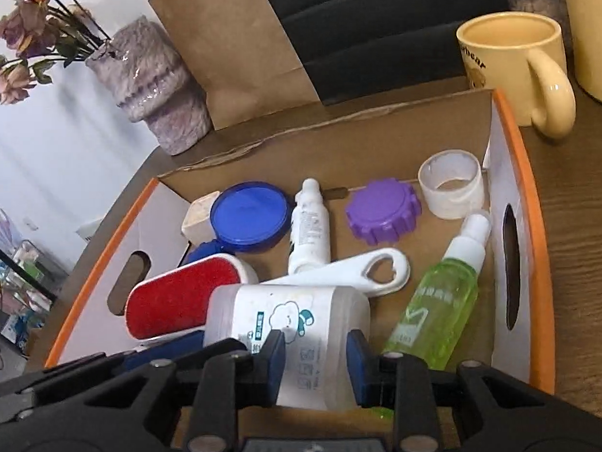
1. Toward the purple lid at pixel (382, 210), does the yellow mug at pixel (508, 50) need to move up or down in the image?
Down
2. Which direction, right or left, would a robot push the green spray bottle at pixel (440, 307) to get it to the small white spray bottle at pixel (309, 227)?
Left
3. Would you say the purple lid at pixel (382, 210) is wider than 0.034 m?
Yep
